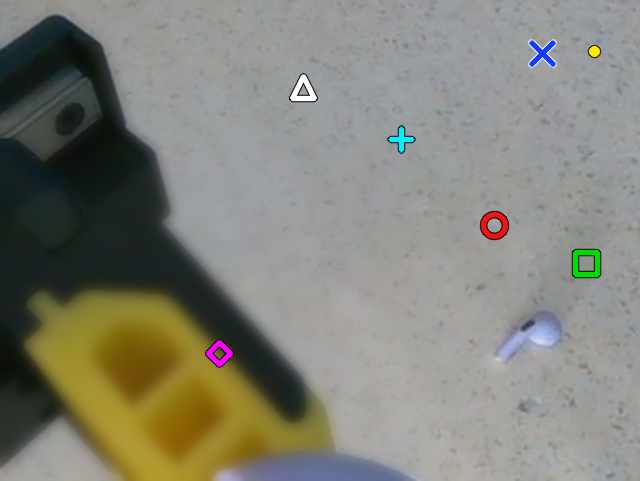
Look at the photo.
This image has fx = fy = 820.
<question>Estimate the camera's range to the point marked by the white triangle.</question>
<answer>about 19.5 in</answer>
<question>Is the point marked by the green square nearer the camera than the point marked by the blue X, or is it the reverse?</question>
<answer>the point marked by the green square</answer>
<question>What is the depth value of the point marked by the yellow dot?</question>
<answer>about 18.9 in</answer>
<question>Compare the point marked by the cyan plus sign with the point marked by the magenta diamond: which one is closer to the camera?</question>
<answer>the point marked by the magenta diamond</answer>
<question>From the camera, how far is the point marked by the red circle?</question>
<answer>about 17.1 in</answer>
